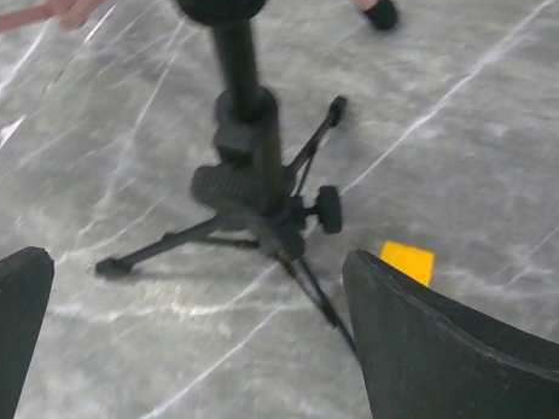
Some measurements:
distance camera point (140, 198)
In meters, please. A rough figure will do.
Roughly 0.32 m
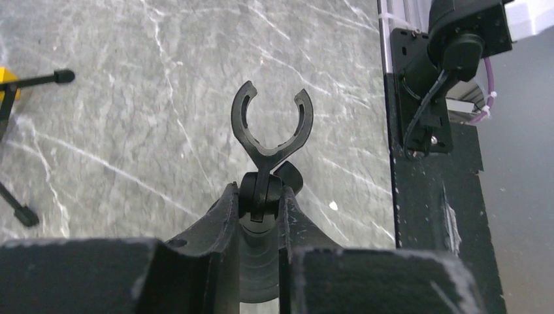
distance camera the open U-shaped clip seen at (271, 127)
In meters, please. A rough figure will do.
Roughly 0.35 m
